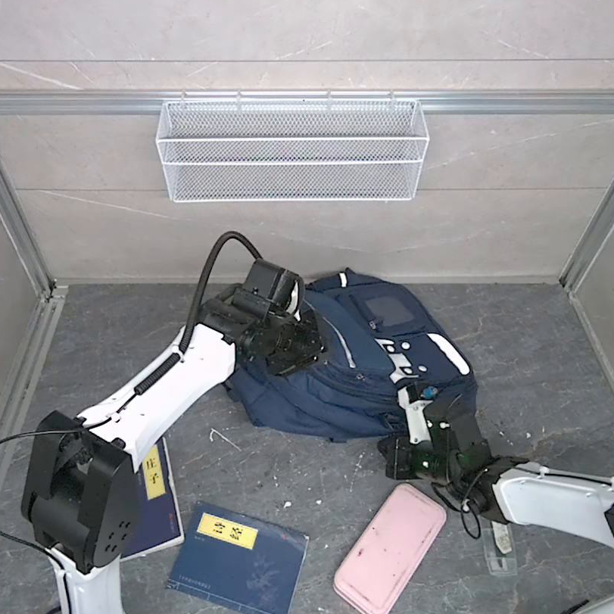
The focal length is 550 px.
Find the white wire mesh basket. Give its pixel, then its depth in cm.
(239, 138), 93.8 cm
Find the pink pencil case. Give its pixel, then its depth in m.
(380, 565), 0.826 m
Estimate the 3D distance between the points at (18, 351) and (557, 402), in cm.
109.7
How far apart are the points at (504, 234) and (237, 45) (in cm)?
66.9
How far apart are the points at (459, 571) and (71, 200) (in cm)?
97.0
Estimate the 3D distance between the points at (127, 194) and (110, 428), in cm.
71.0
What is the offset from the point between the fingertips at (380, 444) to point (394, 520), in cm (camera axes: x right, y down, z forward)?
1.0, 10.5, -6.9
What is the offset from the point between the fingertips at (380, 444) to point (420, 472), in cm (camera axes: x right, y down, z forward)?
3.8, 1.8, -12.0
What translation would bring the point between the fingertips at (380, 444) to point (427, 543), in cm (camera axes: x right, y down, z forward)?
5.7, 13.6, -8.6
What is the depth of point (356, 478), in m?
0.938
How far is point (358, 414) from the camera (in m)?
0.887
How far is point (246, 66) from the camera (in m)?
0.898
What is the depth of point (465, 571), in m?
0.841
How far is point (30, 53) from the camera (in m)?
0.888
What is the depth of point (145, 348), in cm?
111.9
